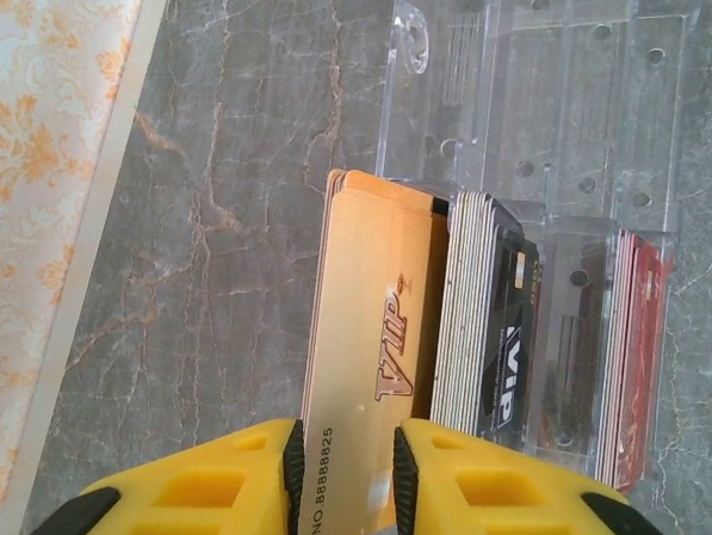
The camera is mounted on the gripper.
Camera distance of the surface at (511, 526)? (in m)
0.058 meters
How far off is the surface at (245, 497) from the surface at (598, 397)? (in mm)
134 millimeters
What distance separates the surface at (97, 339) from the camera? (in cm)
27.9 centimeters
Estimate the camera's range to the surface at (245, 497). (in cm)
6.2 centimeters
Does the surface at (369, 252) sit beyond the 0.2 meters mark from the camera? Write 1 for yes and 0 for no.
0
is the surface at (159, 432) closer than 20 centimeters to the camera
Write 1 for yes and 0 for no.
0
